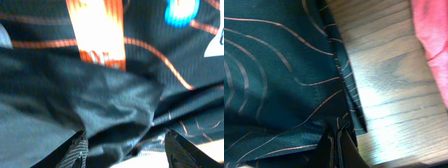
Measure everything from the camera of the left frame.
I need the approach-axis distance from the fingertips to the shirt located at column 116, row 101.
It's 1.0cm.
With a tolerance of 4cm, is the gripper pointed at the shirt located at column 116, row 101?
Yes
